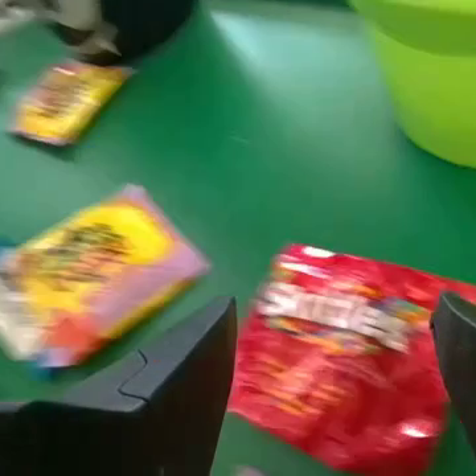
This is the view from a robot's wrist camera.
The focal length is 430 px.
Prompt: Distance and direction, both horizontal and vertical, from the gripper's aim to the red packet @ [349, 352]?
Response: 0.006 metres right / 0.031 metres down.

Prompt: How far to the left or right of where the gripper is pointing is the yellow-and-pink packet @ [78, 284]?
Response: 0.110 metres left.

Prompt: What's the distance from my viewpoint to the yellow-and-pink packet @ [78, 284]?
Response: ~0.194 metres.

Prompt: fingertips to the red packet @ [349, 352], forward component along the approach axis only?
Response: ~0.028 metres.

